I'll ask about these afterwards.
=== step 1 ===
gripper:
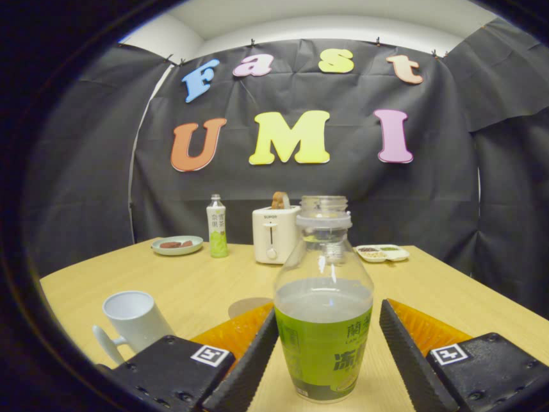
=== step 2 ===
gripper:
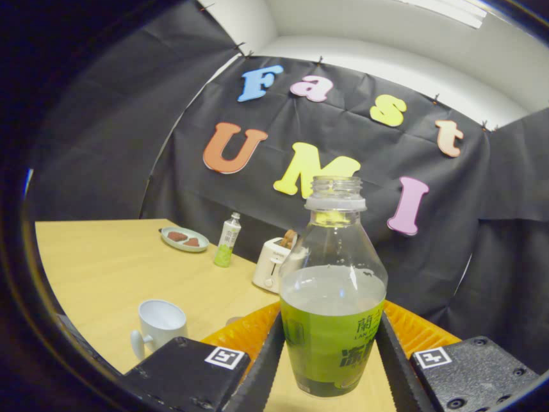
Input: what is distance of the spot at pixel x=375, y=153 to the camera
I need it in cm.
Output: 88.2 centimeters
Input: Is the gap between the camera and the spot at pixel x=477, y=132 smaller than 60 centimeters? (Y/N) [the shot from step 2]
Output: N
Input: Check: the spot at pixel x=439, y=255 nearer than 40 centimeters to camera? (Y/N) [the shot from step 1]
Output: N
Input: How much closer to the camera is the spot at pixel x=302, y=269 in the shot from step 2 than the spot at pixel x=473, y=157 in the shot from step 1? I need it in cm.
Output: 48.8 centimeters
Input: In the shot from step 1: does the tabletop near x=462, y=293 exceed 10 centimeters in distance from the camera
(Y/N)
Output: Y
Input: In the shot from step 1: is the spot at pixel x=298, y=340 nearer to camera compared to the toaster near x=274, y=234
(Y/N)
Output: Y
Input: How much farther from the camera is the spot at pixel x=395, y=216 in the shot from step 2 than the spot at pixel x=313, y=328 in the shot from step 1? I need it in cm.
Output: 71.7 centimeters
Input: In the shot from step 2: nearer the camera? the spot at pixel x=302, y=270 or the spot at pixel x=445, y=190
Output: the spot at pixel x=302, y=270
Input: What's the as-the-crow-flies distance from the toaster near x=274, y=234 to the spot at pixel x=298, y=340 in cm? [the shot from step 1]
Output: 44.1 centimeters
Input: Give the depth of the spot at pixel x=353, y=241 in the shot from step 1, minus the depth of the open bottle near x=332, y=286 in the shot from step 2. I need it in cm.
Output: 68.7 centimeters
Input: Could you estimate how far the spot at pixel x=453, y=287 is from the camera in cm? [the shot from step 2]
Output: 64.6 centimeters
